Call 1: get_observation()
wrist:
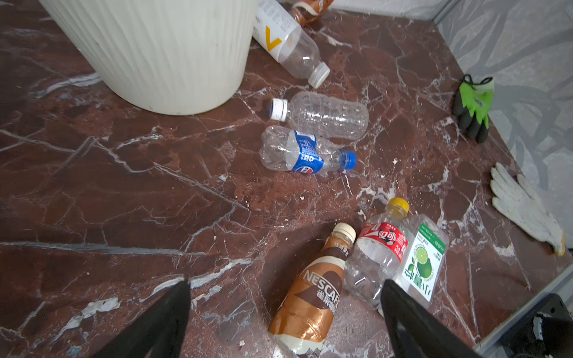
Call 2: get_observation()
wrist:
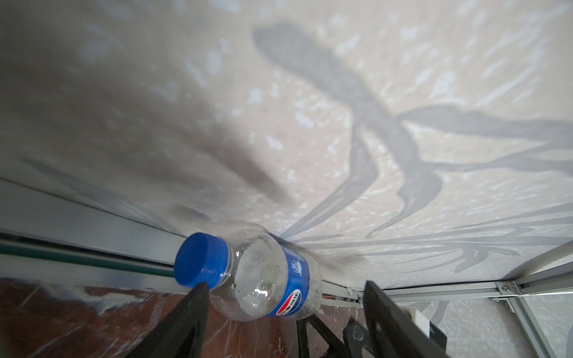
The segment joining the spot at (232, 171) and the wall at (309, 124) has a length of 47 mm.
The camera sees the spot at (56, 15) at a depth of 48 mm.
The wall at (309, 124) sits 82 mm from the camera.
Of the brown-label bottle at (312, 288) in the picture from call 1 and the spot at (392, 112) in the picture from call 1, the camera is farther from the spot at (392, 112) in the picture from call 1.
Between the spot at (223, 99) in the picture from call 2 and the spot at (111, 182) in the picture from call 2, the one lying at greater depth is the spot at (111, 182) in the picture from call 2.
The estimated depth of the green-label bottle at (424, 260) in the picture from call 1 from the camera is 300 mm.
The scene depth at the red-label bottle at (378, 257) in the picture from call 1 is 263 mm.
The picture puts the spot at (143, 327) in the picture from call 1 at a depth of 67 mm.
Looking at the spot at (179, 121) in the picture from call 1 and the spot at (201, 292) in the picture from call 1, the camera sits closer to the spot at (201, 292) in the picture from call 1.
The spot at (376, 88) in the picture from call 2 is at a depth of 71 mm.
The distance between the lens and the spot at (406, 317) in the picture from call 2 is 70 mm.
